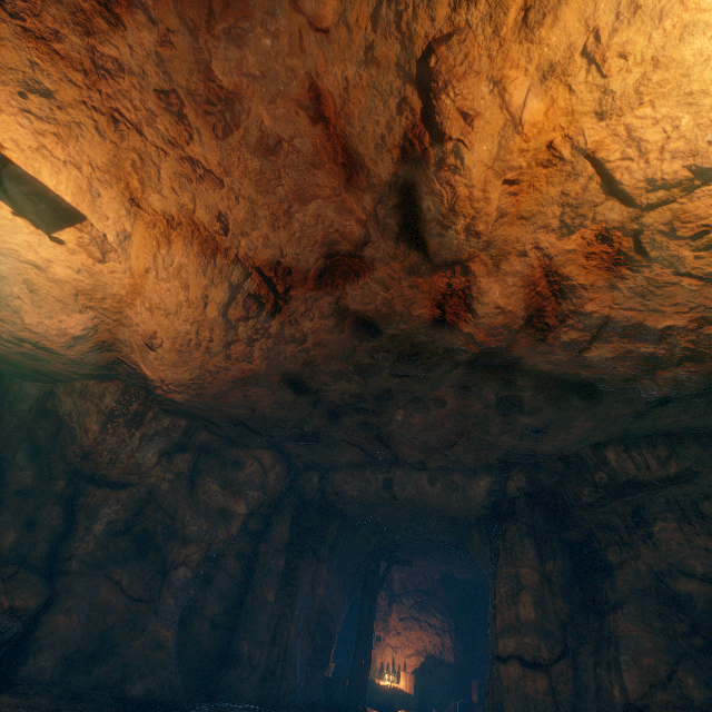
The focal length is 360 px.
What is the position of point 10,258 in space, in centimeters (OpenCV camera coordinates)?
(-522, -147, 538)

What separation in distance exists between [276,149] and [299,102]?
51 cm

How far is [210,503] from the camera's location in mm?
9016

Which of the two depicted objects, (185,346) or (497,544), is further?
(497,544)

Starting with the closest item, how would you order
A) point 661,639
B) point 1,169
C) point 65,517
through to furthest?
point 1,169 < point 661,639 < point 65,517

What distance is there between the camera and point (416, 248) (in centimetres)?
404

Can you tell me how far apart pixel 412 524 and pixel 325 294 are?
27.8 feet

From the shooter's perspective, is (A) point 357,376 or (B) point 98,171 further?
(A) point 357,376

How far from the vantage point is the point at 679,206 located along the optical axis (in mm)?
3129

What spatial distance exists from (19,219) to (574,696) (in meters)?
11.3

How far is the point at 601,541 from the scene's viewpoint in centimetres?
724

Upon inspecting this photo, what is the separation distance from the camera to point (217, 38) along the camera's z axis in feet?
10.8

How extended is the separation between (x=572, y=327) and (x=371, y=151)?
3.32 metres

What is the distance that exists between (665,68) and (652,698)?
27.1ft

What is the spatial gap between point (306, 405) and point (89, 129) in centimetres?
516

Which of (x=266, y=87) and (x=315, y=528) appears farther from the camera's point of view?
(x=315, y=528)

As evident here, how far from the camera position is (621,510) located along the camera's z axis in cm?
692

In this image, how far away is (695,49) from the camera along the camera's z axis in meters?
2.45

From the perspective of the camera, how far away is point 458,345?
4.85 meters

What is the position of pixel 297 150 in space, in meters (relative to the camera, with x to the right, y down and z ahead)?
(-0.62, -2.18, 3.79)

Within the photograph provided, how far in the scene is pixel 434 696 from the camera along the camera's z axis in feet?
44.6

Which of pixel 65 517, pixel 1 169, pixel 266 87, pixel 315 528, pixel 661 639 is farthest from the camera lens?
pixel 315 528

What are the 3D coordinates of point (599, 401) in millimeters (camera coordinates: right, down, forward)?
(4028, 747, 5898)
